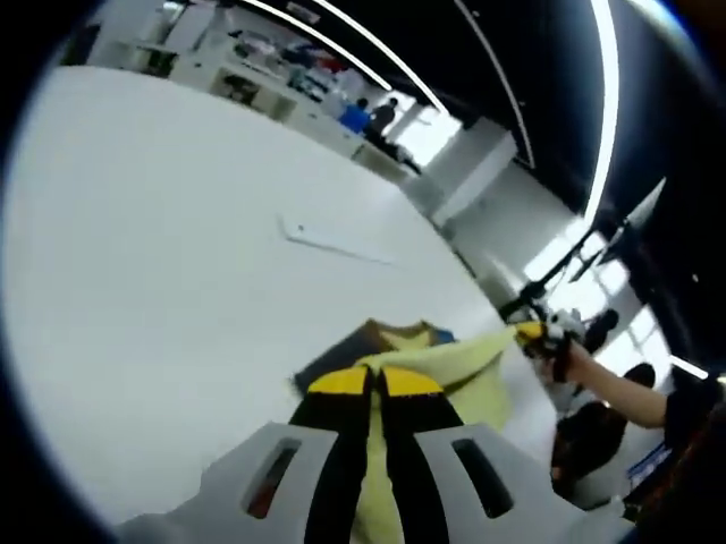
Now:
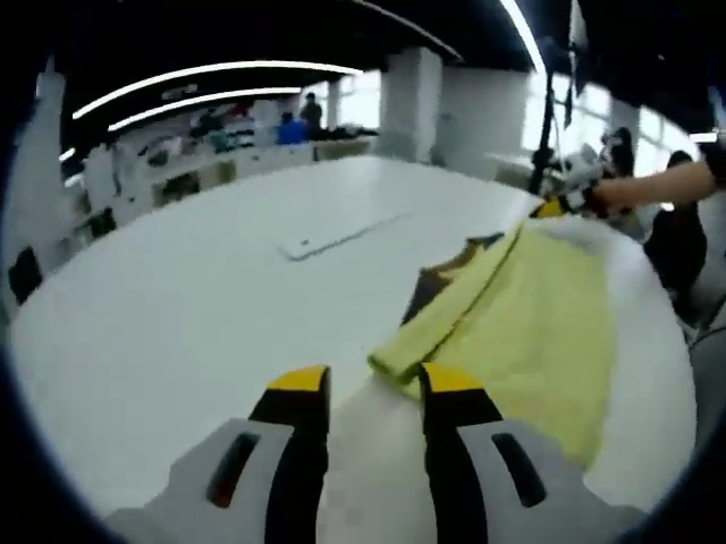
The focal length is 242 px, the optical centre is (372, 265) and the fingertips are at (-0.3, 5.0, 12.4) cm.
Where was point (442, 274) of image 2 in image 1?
[384, 334]
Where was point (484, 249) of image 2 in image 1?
[431, 339]
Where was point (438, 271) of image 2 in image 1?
[381, 329]
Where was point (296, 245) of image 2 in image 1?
[294, 225]
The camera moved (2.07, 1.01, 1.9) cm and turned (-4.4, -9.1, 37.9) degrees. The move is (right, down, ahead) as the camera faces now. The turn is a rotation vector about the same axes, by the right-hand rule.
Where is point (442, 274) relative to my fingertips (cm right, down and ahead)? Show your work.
In image 1: (384, 334)
Lens distortion: too large to triangulate
Depth ≈ 23.6 cm
Right of the camera ≈ 7.1 cm
Down from the camera ≈ 0.9 cm
From the fingertips = (right, down, depth) − fingertips = (7.1, 0.9, 23.6) − (-0.3, 5.0, 12.4) = (7.4, -4.1, 11.2) cm
Is that point where the fingertips would close? no
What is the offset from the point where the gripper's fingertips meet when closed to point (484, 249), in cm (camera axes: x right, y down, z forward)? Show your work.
In image 1: (431, 339)
Lens distortion: too large to triangulate
Depth ≈ 28.1 cm
Right of the camera ≈ 14.1 cm
Down from the camera ≈ -2.0 cm
From the fingertips = (right, down, depth) − fingertips = (14.1, -2.0, 28.1) − (-0.3, 5.0, 12.4) = (14.4, -7.0, 15.7) cm
Is that point where the fingertips would close? no
